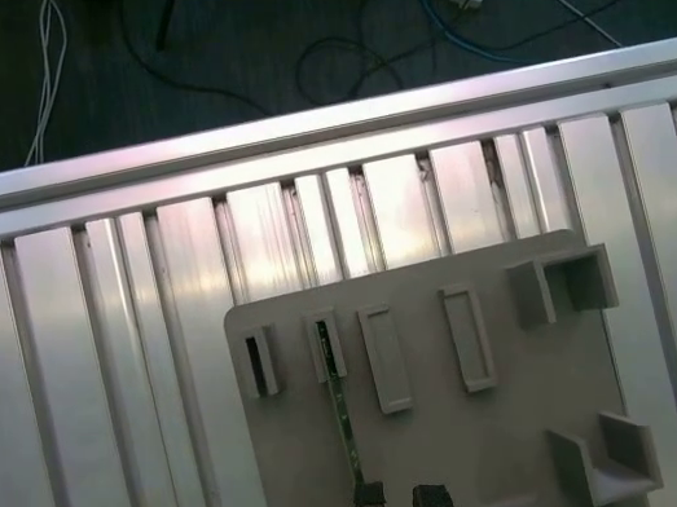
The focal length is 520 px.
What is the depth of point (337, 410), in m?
0.27
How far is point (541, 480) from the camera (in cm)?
28.7
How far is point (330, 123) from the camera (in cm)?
29.5
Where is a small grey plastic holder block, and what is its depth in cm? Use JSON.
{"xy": [628, 472], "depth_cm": 26.5}
